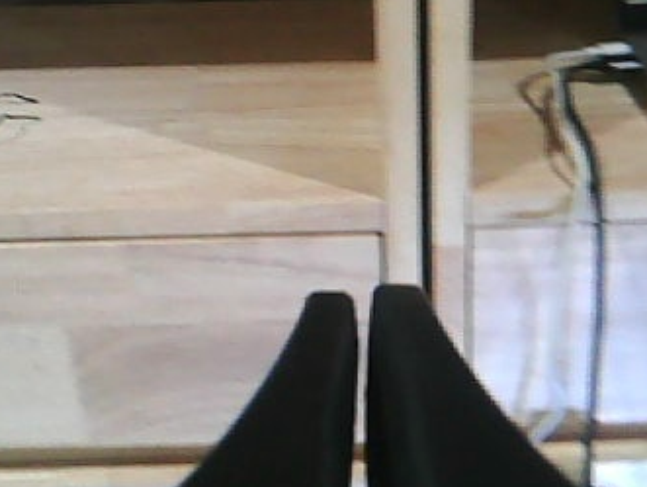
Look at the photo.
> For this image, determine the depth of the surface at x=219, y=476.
8.1 cm
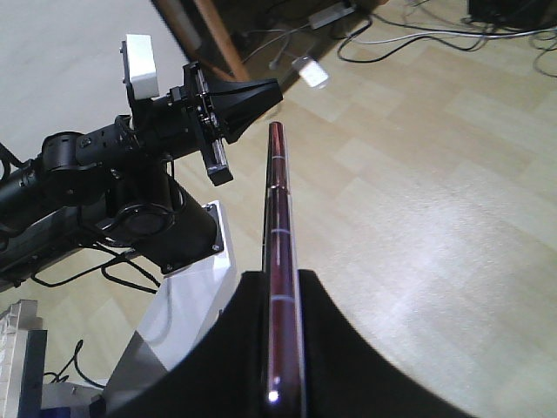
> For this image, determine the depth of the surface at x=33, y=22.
136.1 cm
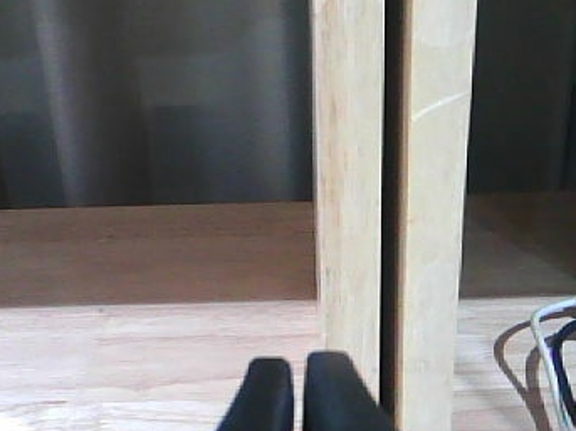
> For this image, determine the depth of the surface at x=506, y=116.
60.6 cm
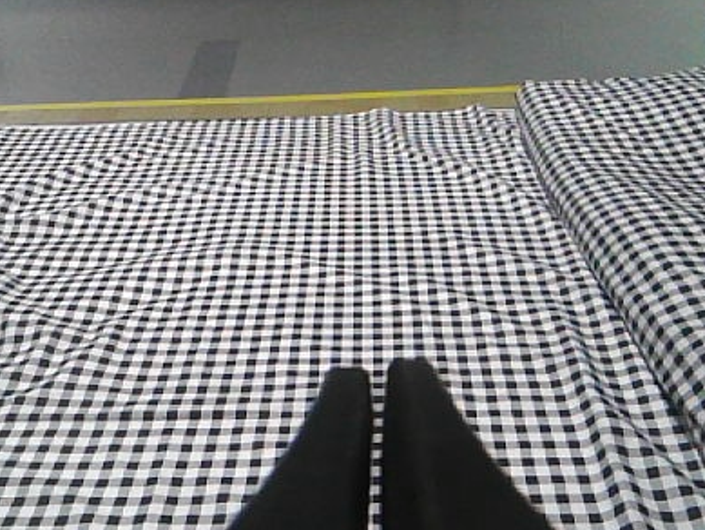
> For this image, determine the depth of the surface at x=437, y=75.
313.5 cm
